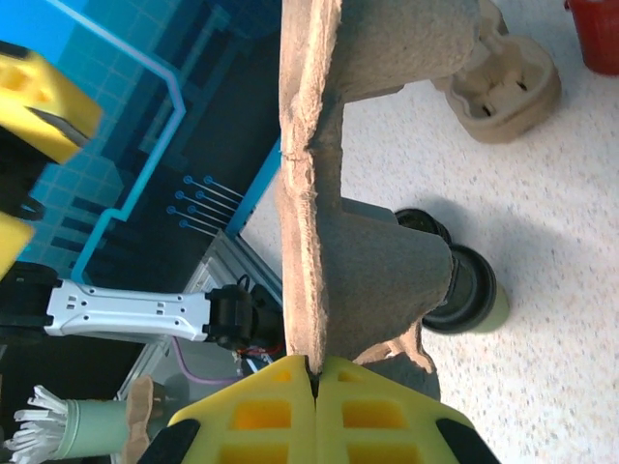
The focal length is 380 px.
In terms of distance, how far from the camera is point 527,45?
0.415 metres

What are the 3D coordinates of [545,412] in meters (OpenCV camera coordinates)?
(0.233, 0.175, 0.371)

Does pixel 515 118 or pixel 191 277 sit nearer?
pixel 515 118

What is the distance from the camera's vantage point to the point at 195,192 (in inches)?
31.71

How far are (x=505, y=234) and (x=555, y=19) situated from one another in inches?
11.78

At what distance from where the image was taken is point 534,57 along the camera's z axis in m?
0.408

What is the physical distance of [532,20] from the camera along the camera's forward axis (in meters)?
0.515

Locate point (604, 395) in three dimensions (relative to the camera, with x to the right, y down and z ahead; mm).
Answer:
(272, 148, 346)

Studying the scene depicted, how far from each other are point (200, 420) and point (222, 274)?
77.3 centimetres

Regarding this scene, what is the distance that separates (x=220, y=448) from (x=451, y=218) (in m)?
0.493

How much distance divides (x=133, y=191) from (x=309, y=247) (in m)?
0.745

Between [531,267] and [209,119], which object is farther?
[209,119]

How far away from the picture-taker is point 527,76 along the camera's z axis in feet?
1.409

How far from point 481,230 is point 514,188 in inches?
2.53

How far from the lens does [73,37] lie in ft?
1.906

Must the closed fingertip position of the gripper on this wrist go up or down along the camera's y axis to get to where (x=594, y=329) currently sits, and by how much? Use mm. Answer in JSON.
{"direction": "down", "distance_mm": 57}

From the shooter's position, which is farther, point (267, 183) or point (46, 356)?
point (46, 356)

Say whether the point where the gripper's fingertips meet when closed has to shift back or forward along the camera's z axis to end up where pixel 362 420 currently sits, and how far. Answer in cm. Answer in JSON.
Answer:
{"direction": "back", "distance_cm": 2.3}

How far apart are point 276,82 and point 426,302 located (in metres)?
0.775

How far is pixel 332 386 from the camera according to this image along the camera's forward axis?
0.073 m

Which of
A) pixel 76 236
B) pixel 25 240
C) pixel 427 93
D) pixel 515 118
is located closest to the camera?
pixel 25 240

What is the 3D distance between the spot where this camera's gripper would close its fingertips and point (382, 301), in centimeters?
2.5

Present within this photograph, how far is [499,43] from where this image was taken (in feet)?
1.463

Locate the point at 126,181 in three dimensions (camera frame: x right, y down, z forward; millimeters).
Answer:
(-352, -104, 717)

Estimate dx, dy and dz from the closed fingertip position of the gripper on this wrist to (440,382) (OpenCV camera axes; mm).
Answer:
(152, 139, 353)

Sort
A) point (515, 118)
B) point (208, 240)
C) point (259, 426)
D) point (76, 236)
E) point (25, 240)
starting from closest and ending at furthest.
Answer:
point (259, 426)
point (25, 240)
point (515, 118)
point (76, 236)
point (208, 240)

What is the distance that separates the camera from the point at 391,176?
1.948 ft
